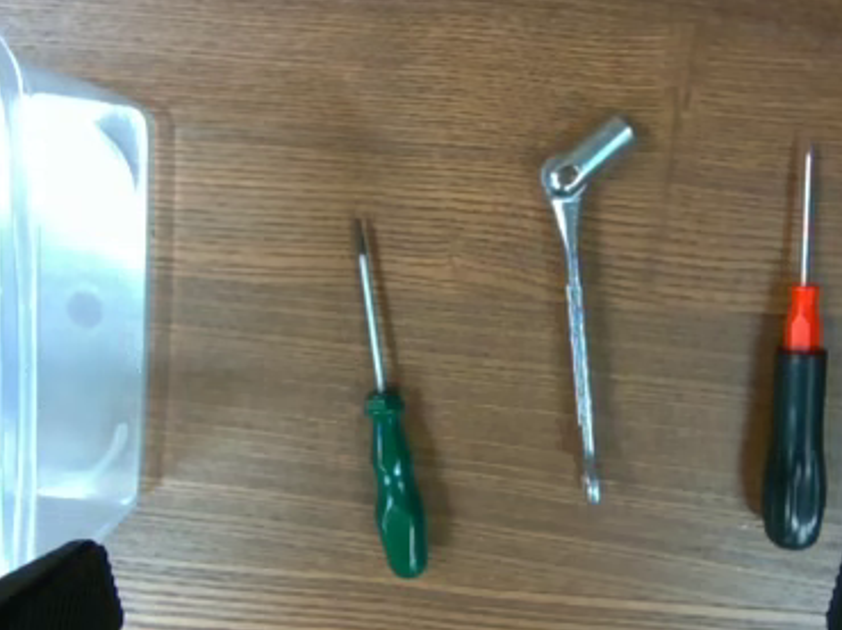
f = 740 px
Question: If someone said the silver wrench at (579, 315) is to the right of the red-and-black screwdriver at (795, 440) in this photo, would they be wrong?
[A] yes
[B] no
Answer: [A]

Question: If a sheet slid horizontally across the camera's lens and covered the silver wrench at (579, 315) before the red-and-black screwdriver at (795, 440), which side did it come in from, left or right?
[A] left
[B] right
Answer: [A]

